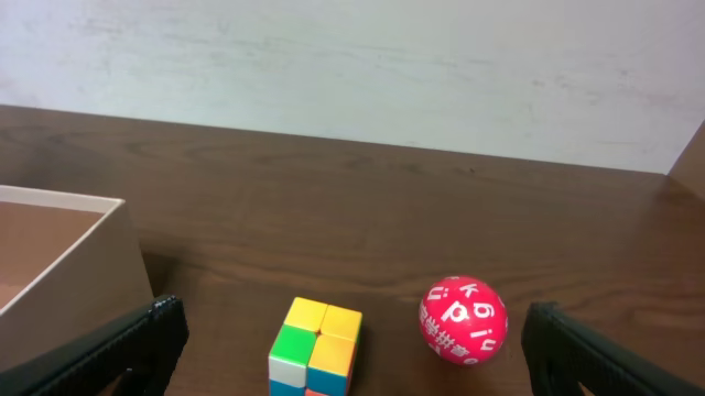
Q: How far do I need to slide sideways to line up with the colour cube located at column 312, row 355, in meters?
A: Left: 0.022 meters
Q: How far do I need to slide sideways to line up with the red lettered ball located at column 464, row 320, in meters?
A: Right: 0.077 meters
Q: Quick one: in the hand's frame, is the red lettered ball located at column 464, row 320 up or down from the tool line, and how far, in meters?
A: Down: 0.105 meters
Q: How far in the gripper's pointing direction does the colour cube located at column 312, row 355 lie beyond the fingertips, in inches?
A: 3.2 inches
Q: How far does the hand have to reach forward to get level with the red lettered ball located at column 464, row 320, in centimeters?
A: 11.3 centimeters
